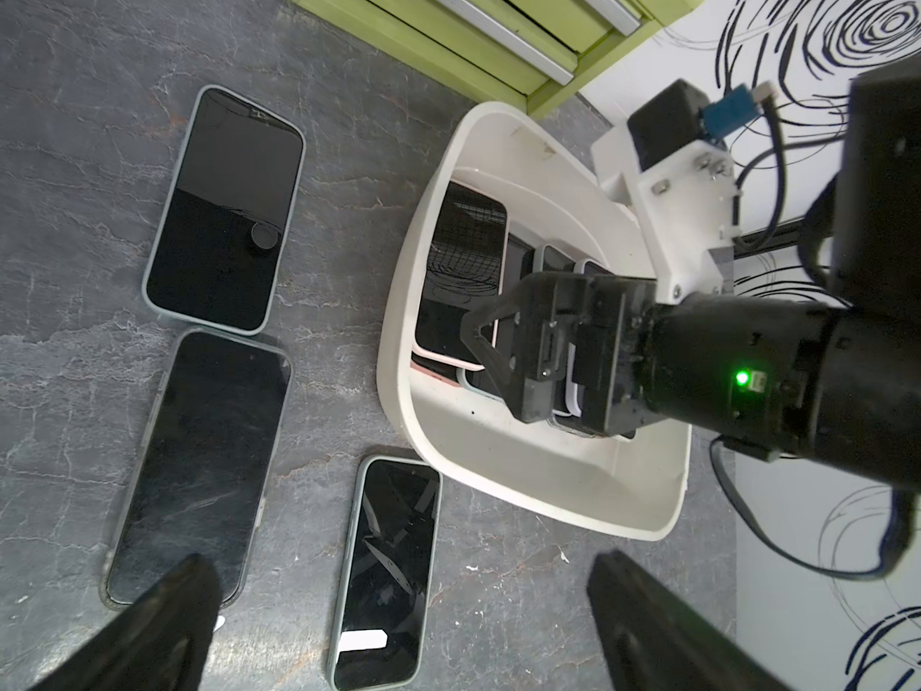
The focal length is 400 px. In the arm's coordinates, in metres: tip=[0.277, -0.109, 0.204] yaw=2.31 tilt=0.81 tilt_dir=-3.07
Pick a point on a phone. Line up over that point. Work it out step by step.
Phone: pixel (222, 235)
Where the gripper would land: (240, 464)
Error right in the picture ≈ -0.017 m
Error up in the picture ≈ 0.139 m
Picture right, in the arm's axes = (cos(yaw), sin(yaw)) = (cos(2.31), sin(2.31)) = (-0.674, 0.739)
Picture up, in the arm's axes = (-sin(yaw), cos(yaw)) = (-0.739, -0.674)
Move = error right × picture right + error up × picture up = -0.017 × (-0.674, 0.739) + 0.139 × (-0.739, -0.674) = (-0.091, -0.106) m
Goal = tip + move = (0.277, -0.109) + (-0.091, -0.106) = (0.186, -0.215) m
Distance to move = √((-0.091)² + (-0.106)²) = 0.140 m
Lined up before moving (within 0.02 m)? 0.140 ≥ 0.02, so no
